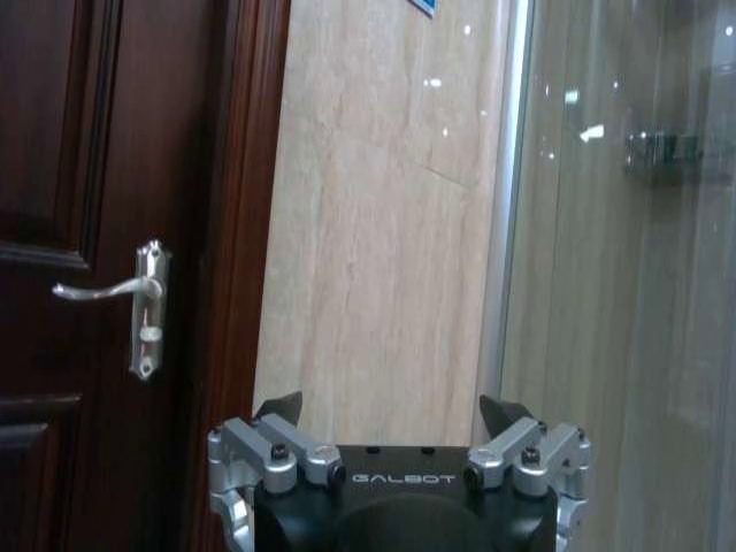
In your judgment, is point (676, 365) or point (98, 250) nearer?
point (98, 250)

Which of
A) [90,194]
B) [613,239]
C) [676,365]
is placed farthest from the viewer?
[613,239]

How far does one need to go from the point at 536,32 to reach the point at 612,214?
364mm

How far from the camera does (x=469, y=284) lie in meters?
0.80

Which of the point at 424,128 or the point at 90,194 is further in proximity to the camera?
the point at 424,128

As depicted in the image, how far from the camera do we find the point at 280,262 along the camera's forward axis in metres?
0.55

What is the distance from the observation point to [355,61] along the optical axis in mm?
616

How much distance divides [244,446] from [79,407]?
0.50m

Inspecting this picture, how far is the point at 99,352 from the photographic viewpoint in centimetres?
50.4

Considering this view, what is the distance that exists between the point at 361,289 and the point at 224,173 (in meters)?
0.25

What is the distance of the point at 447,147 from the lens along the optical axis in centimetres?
74.5

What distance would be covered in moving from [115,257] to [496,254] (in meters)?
0.70

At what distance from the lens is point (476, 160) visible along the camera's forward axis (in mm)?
800

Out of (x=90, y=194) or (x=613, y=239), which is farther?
(x=613, y=239)

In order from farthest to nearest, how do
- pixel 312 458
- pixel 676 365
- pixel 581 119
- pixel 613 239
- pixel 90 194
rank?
pixel 581 119 → pixel 613 239 → pixel 676 365 → pixel 90 194 → pixel 312 458

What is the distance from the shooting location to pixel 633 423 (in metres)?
0.62

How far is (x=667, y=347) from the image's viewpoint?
59.3 centimetres

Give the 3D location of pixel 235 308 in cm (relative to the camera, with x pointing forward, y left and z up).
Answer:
(49.6, 18.3, -2.9)

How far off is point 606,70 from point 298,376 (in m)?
0.71

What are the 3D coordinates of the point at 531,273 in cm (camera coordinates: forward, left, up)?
(78.7, -33.3, 0.9)

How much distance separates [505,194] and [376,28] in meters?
0.39

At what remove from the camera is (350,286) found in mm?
620

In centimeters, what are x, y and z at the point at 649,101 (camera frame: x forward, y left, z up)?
(65.5, -48.2, 23.2)
